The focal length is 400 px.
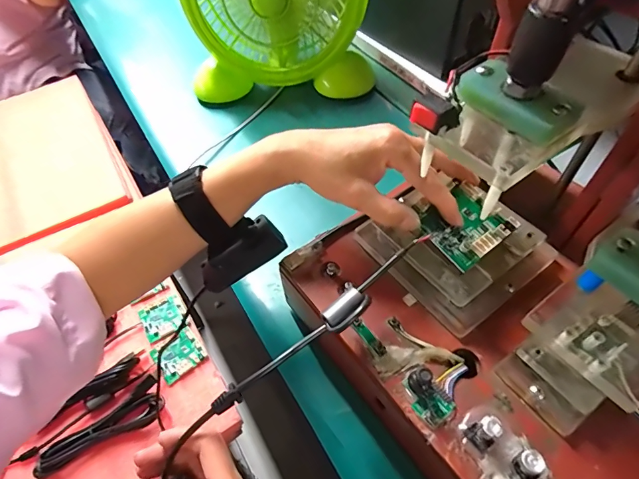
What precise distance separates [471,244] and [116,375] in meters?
0.449

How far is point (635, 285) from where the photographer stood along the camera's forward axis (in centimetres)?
21.3

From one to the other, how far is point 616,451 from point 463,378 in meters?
0.086

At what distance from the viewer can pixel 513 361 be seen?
0.263m

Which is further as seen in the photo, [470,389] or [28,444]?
[28,444]

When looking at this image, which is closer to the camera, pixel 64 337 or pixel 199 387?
pixel 64 337

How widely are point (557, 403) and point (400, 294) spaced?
11.3 centimetres

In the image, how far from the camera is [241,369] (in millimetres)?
1118

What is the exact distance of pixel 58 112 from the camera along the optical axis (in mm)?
876

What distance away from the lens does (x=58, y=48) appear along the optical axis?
1029 mm

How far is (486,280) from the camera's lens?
10.93 inches

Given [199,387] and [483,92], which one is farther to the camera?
[199,387]

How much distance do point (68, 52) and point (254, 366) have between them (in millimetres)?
989

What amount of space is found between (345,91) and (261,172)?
1.147 feet

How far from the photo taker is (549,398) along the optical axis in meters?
0.246

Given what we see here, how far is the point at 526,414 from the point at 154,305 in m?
0.490

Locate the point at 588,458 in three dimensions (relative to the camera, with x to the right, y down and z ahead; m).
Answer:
(0.152, 0.124, 0.235)

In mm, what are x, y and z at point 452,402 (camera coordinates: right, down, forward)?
(82, 101, 253)

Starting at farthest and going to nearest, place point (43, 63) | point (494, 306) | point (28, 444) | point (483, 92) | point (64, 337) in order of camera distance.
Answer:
point (43, 63) → point (28, 444) → point (494, 306) → point (64, 337) → point (483, 92)

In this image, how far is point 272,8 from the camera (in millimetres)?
481

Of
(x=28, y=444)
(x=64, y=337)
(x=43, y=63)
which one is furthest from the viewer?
(x=43, y=63)

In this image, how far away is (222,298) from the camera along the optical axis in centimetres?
123.0

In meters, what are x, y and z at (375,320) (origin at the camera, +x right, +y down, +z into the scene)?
(0.039, 0.058, 0.289)
